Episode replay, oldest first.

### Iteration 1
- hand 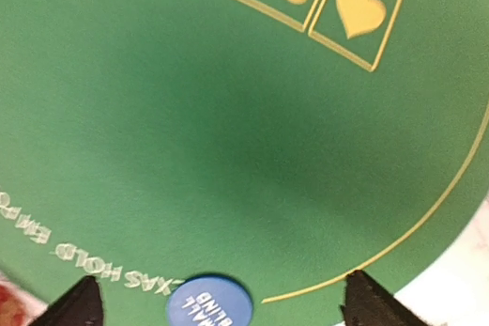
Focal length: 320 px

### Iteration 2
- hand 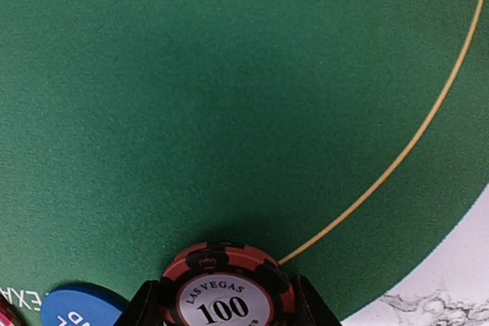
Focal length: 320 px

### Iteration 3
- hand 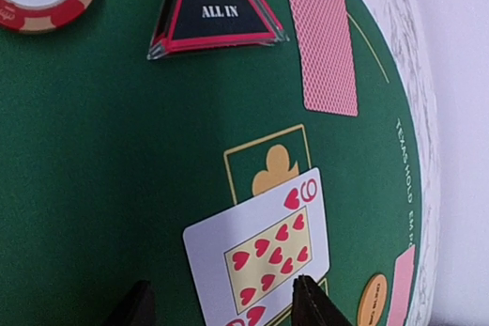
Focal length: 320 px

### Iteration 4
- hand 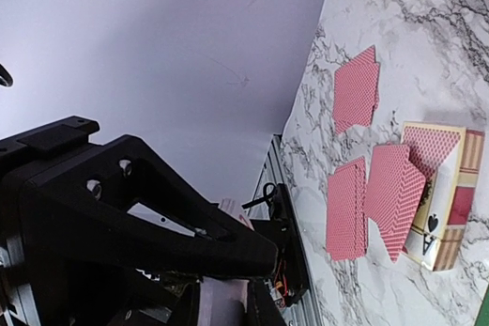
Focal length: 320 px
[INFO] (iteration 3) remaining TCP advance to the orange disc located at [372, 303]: 0.07 metres
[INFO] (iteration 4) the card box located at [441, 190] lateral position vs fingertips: right 0.13 metres
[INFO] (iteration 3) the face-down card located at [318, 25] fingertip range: 0.15 metres
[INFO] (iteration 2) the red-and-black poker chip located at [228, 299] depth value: 0.08 metres
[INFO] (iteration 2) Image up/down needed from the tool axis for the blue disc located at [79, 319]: down
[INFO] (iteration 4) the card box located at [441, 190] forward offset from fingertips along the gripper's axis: 0.07 metres
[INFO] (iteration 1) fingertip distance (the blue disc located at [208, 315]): 0.09 metres
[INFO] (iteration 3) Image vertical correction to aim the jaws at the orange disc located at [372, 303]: down
